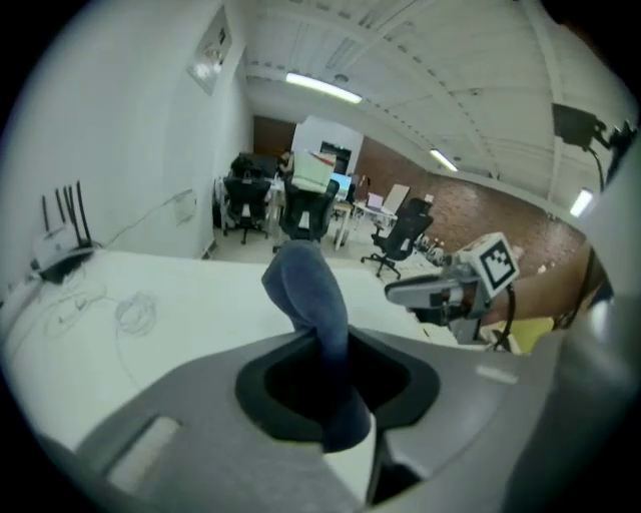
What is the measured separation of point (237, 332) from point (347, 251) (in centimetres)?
223.0

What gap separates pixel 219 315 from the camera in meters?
0.234

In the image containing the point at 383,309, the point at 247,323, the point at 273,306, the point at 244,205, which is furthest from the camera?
the point at 244,205

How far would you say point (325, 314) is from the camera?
0.094 meters

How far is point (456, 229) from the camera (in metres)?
3.602

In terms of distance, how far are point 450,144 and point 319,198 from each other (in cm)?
384.7

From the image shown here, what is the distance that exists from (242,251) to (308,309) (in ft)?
6.183

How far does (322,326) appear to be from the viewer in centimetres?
9.3

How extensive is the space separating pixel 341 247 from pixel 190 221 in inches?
79.53

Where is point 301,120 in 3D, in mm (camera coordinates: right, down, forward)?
(-673, -3486, 3138)

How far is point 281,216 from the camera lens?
5.055 feet

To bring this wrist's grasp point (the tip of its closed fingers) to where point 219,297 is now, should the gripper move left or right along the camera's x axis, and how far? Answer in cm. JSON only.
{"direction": "left", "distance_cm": 23.2}

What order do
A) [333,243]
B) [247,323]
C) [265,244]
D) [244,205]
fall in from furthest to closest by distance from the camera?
[333,243], [265,244], [244,205], [247,323]

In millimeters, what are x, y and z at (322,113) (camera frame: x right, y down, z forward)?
(-125, -3014, 2529)

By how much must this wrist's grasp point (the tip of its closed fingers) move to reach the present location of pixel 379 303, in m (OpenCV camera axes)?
(0.133, 0.081, 0.281)

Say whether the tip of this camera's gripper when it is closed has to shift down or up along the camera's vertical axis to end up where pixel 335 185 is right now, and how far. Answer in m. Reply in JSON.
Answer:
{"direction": "up", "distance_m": 0.686}

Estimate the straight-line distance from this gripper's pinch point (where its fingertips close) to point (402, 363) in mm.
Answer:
58

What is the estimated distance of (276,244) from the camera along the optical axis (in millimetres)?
2017

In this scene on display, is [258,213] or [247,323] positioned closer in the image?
[247,323]

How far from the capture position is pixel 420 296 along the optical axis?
179mm

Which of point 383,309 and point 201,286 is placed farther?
point 383,309

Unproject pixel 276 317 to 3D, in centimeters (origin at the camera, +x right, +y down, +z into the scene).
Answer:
(-9.9, 12.3, 27.4)

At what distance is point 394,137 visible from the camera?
309.9 cm

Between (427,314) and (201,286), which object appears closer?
(427,314)

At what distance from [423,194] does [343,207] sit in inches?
168.54

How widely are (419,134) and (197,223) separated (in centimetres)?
471.8

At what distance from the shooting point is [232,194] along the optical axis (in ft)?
4.687
